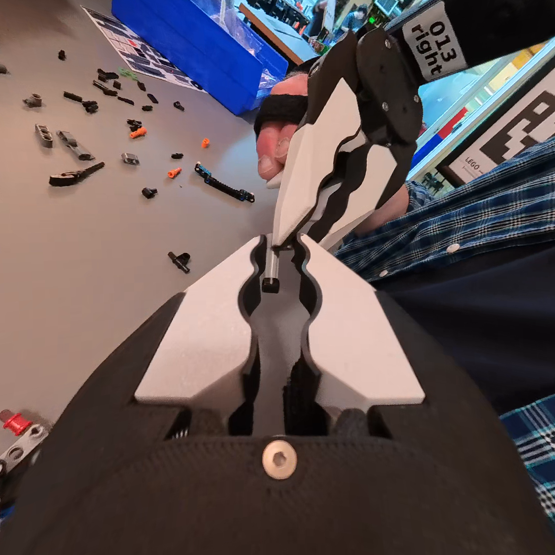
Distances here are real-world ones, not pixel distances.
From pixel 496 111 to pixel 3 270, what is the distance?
36.27 inches

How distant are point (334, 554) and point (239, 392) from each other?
38 mm

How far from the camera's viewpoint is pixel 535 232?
219mm

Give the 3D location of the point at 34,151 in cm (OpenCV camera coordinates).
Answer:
(-20.4, -10.7, 23.4)

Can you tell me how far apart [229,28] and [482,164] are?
63.3 centimetres

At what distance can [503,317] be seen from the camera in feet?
0.649

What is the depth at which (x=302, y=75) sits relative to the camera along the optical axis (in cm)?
18.4

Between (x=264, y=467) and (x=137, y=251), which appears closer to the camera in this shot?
(x=264, y=467)

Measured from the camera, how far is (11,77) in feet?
0.869

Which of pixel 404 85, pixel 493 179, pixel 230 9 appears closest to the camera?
pixel 404 85

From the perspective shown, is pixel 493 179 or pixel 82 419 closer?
pixel 82 419

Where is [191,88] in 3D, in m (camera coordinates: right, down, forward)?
(-0.151, -0.339, 0.485)

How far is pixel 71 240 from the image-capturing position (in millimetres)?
211

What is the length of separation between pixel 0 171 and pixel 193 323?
0.786 feet

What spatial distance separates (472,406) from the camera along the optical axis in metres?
0.062

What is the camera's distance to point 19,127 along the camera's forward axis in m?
0.239

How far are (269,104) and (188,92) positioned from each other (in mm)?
393

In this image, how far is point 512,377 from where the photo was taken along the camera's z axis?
0.586 feet

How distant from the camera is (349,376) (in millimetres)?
68

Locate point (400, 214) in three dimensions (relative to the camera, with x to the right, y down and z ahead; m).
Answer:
(0.154, -0.080, 0.343)

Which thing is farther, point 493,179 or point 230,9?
point 230,9

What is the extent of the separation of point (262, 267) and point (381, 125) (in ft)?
0.422

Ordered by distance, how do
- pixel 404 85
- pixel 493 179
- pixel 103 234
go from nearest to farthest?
pixel 404 85
pixel 103 234
pixel 493 179
